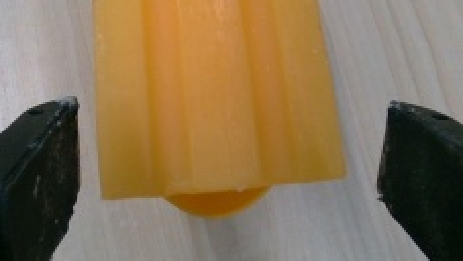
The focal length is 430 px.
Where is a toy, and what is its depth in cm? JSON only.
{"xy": [212, 34], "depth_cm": 12.9}
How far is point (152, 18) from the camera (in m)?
0.131
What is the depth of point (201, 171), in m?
0.120
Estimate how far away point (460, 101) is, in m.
0.224
